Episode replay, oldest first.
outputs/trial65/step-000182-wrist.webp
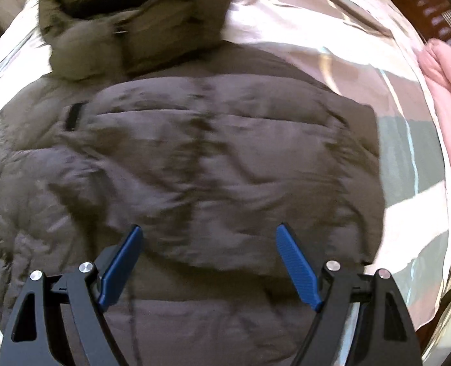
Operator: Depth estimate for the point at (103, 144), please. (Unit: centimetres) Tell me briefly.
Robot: I'd say 15.4 cm.
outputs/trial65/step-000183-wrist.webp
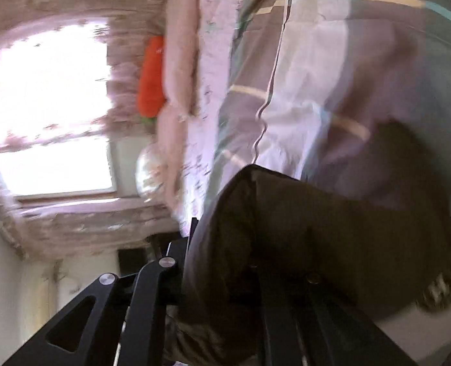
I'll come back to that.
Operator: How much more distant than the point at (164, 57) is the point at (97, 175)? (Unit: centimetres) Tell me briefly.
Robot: Looks like 52.4 cm.
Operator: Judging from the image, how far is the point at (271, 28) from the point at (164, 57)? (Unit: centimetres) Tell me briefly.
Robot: It comes to 80.7 cm.
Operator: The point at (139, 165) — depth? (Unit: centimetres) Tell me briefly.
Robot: It's 118.4 cm away.
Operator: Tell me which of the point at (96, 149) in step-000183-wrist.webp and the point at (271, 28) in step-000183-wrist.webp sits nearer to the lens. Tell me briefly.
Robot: The point at (271, 28) in step-000183-wrist.webp, by the look of it.
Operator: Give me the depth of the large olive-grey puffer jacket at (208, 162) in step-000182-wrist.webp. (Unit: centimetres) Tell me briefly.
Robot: Estimated at 15.5 cm.
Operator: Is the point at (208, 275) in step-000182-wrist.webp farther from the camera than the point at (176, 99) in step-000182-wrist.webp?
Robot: Yes.
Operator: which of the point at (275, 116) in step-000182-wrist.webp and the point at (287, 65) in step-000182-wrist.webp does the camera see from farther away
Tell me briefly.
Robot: The point at (287, 65) in step-000182-wrist.webp is further.
